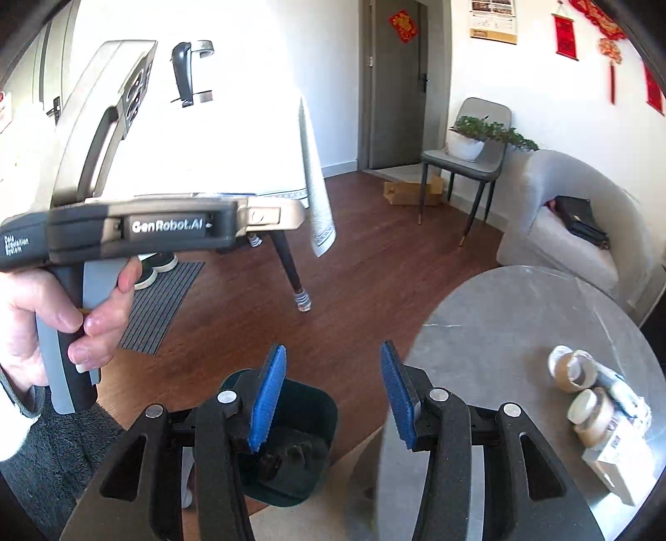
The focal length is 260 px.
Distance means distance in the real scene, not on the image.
How far is the point at (316, 194) located from the point at (532, 361)? Roughly is fine. Write numbers in words.
Answer: Fifty-six centimetres.
How far is the point at (308, 98) located from the point at (427, 86)? Roughly is fine. Write numbers in words.
Answer: One hundred forty-three centimetres.
How far is the point at (203, 307) located from the point at (498, 366)? Roughly is fine. Write numbers in words.
Answer: One hundred two centimetres.
What's the depth of the point at (427, 86) in this frame? Roughly is fine. Write numbers in words.
Answer: Two hundred one centimetres.
How much further from the camera does the point at (308, 98) appear to be than the point at (203, 307)? Roughly is fine. Write numbers in words.
Answer: Sixty-seven centimetres.
distance camera the point at (316, 194)
Roughly is fine. Write numbers in words.
Answer: Sixty centimetres.
Depth to the point at (532, 361), please. Roughly is fine. Write numbers in words.
Answer: Eighteen centimetres.
Estimate how far from the lens the point at (485, 264) is. Roughly is fine. Write numbers in words.
Answer: One hundred fourteen centimetres.
